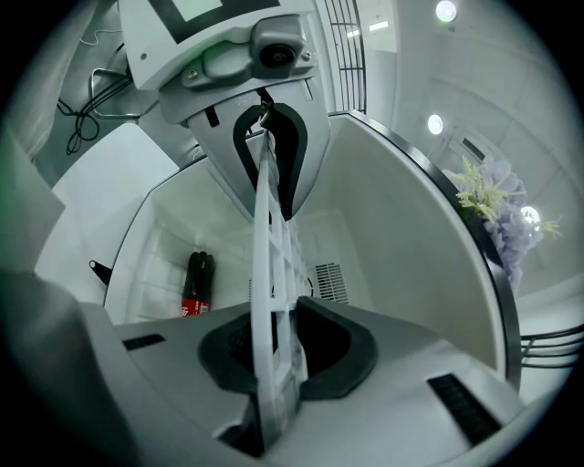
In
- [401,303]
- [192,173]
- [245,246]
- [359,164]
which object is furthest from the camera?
[245,246]

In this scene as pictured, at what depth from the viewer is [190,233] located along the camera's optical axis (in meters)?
0.306

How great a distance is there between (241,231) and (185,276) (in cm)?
18.0

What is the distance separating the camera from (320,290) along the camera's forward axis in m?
0.243

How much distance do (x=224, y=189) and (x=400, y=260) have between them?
0.945 ft

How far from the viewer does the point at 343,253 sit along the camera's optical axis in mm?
267

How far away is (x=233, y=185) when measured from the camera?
0.093 metres

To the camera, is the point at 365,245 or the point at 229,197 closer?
the point at 365,245

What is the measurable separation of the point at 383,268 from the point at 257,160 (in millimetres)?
243

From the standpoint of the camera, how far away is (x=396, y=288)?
0.127 meters

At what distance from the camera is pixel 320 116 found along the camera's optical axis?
0.082m

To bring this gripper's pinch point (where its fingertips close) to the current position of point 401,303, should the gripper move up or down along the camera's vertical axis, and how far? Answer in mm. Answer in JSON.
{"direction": "down", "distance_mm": 28}

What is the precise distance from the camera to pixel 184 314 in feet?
0.683

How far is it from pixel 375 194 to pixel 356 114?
126 mm

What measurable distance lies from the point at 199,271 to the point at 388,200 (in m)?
0.367

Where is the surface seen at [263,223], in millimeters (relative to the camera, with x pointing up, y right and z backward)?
(4, -18, -85)

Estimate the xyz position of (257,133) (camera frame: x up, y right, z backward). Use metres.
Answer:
(0.148, -0.052, -0.184)

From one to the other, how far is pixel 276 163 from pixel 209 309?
0.321 metres

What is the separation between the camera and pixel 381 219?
0.468 feet

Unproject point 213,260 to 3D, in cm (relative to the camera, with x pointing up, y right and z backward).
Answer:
(-7.9, -20.1, -32.6)

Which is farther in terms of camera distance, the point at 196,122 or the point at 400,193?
the point at 400,193

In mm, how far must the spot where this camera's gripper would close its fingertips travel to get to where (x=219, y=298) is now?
258

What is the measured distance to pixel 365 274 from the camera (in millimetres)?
225

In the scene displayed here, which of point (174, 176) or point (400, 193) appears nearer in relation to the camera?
point (400, 193)

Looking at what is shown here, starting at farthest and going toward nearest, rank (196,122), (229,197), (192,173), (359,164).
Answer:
(229,197), (192,173), (359,164), (196,122)

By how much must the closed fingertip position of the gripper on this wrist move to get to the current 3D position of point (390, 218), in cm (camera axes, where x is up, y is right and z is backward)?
(6.5, 10.9, -1.9)

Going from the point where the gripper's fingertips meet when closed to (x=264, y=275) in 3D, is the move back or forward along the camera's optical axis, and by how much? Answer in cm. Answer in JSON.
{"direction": "back", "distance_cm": 4.2}
